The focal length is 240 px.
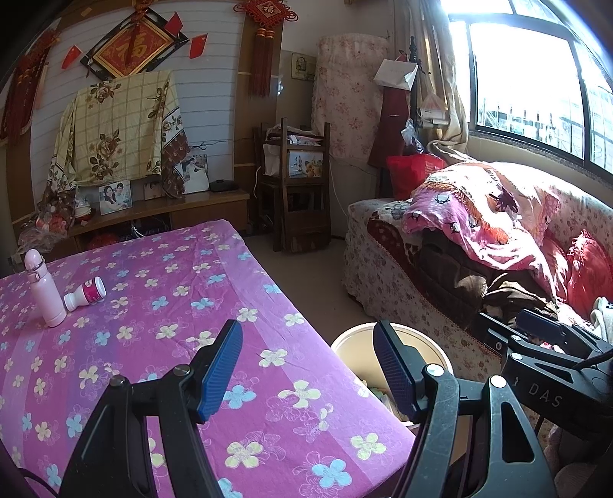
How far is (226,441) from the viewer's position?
19.5 cm

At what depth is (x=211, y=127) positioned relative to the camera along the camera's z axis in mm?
1432

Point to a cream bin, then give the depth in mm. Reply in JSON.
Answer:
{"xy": [353, 344], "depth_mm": 496}

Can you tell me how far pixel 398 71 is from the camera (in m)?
1.036

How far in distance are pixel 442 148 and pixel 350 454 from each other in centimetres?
150.6

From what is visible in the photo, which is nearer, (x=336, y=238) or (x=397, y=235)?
(x=397, y=235)

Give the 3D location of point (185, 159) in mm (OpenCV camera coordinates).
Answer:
(-878, -754, 1438)

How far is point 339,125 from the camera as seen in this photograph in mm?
1513

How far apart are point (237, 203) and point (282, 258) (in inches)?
18.73

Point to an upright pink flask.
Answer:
[46,290]

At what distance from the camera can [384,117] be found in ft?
4.255

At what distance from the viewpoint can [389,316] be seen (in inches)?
36.07

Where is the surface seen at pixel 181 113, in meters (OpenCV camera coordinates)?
(-0.889, -1.072, 1.254)

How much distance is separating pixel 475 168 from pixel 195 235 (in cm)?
117.3

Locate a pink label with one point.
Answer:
(88, 292)

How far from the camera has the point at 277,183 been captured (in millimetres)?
1466

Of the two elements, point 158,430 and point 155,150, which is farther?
point 155,150

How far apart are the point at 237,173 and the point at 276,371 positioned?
5.612ft

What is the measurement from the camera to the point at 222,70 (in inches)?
48.68

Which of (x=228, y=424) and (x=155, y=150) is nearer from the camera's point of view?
(x=228, y=424)

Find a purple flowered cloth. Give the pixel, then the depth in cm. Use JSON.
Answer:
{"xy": [172, 326], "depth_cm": 34.9}

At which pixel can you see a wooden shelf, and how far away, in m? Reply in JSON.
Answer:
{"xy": [295, 182], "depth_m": 1.479}
